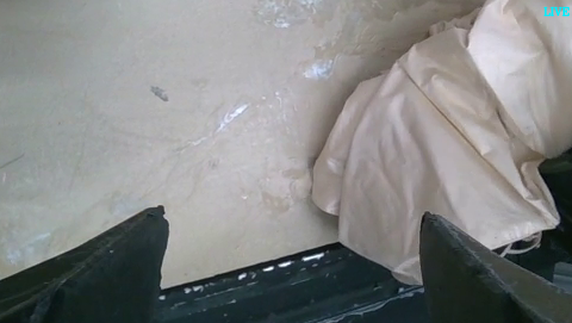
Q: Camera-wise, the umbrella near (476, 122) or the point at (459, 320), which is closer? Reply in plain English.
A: The nearer one is the point at (459, 320).
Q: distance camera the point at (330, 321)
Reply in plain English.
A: 42.6 centimetres from the camera.
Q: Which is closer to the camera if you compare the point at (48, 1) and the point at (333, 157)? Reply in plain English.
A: The point at (48, 1) is the nearer one.
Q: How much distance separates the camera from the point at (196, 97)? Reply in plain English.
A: 33.5 centimetres or so.
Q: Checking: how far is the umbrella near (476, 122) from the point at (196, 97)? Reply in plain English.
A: roughly 17.7 centimetres
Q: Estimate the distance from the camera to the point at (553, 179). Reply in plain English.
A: Maybe 27.9 centimetres.
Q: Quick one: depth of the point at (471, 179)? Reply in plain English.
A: It's roughly 28.8 centimetres from the lens.
